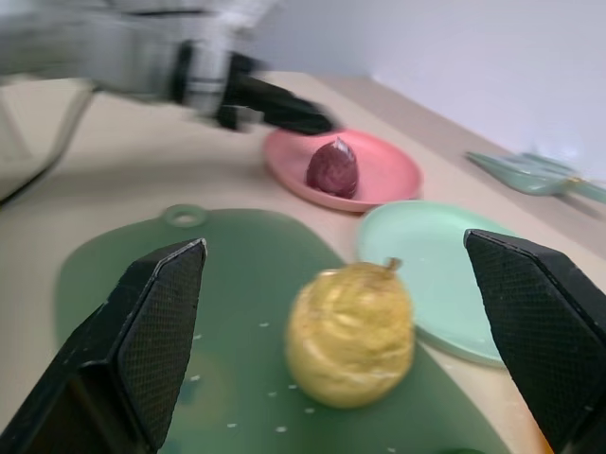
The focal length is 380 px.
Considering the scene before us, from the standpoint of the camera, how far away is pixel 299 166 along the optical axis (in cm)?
44.8

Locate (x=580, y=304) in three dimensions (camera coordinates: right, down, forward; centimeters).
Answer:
(4.7, 1.3, 6.2)

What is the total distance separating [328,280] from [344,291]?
1.6cm

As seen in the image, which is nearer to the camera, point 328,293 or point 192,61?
point 328,293

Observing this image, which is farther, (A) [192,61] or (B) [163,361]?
(A) [192,61]

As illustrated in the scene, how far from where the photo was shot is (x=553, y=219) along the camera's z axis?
0.47m

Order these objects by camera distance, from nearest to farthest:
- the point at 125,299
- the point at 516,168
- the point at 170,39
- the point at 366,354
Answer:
1. the point at 125,299
2. the point at 366,354
3. the point at 170,39
4. the point at 516,168

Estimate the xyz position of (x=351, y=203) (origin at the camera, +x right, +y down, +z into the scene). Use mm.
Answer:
(54, -23, 379)

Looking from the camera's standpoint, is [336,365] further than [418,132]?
No

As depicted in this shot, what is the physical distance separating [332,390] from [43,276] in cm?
20.7

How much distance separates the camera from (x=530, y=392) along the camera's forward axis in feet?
0.24

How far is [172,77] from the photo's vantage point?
27.8cm

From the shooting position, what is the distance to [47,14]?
0.23 meters

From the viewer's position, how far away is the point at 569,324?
0.207ft

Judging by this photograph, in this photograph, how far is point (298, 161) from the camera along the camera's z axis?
0.46 meters

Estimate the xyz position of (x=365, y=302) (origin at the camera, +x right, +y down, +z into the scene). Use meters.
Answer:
(0.033, 0.036, 0.181)

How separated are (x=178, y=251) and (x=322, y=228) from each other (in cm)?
27.9

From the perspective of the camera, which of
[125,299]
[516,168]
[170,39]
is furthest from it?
[516,168]

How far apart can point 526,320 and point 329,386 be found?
13.2 cm

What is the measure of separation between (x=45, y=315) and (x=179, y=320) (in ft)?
0.66

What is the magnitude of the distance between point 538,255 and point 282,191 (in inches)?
13.20

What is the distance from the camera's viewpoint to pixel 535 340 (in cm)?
7.2

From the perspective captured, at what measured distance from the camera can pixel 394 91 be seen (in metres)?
0.82
